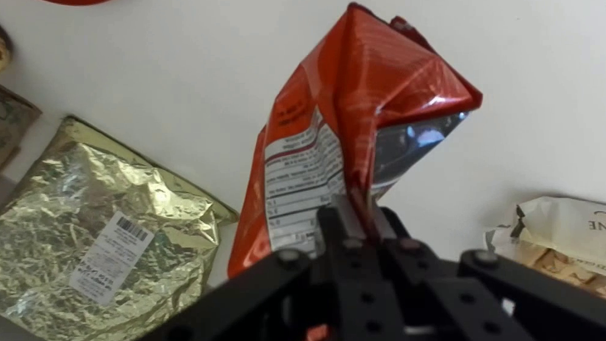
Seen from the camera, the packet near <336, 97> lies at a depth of 173mm.
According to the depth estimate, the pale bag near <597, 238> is 408mm from the camera.
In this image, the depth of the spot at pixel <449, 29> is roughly 333mm.
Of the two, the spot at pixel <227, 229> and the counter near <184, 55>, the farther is the spot at pixel <227, 229>.
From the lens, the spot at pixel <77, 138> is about 563mm away.
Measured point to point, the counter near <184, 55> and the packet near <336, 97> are 298mm apart.
